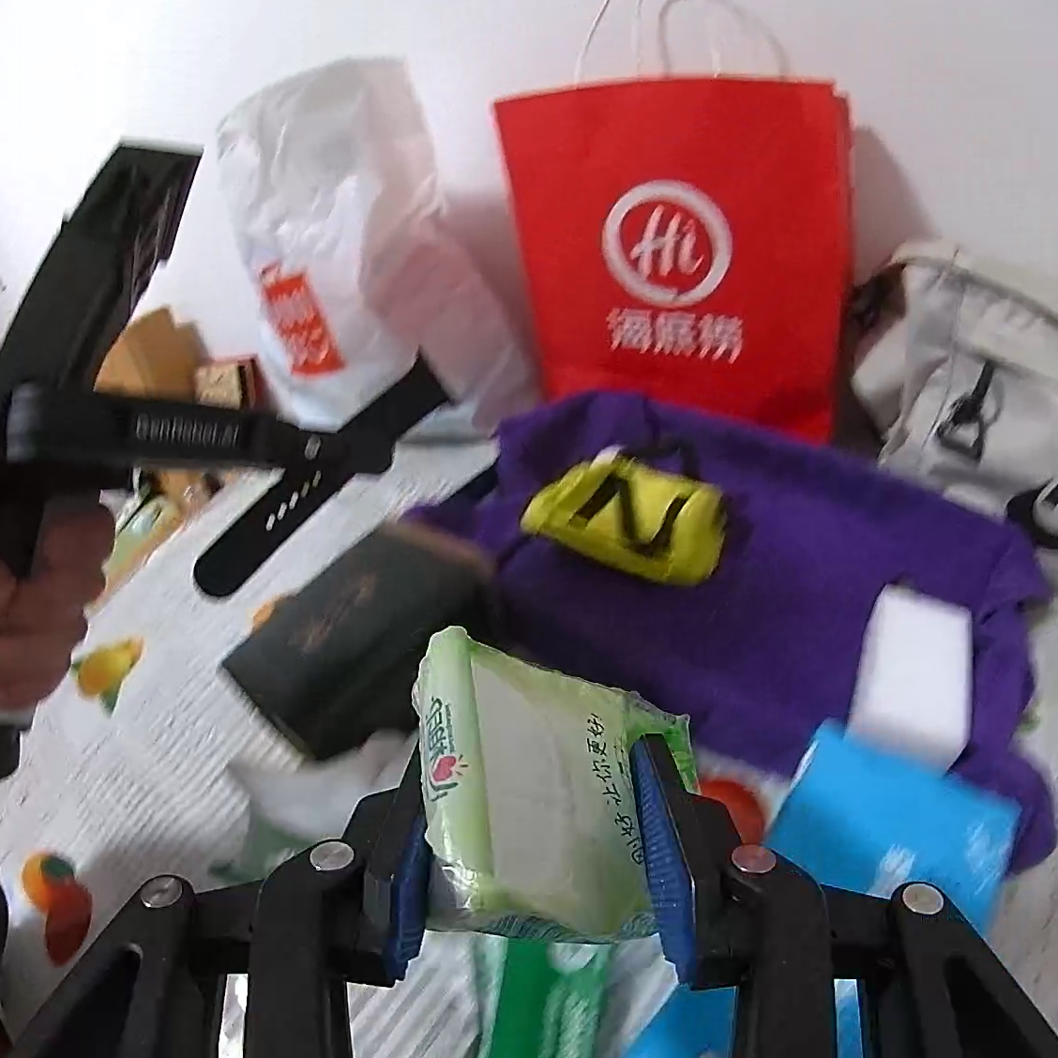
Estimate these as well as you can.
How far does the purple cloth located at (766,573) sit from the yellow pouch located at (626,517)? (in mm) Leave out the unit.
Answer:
88
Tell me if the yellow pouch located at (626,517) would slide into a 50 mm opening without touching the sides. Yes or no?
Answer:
no
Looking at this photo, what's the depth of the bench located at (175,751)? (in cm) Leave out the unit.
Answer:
27.9
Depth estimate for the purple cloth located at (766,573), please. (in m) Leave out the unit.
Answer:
0.310
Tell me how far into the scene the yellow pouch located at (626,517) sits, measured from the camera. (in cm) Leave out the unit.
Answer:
33.6
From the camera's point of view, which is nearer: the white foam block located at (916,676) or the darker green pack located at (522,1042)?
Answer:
darker green pack
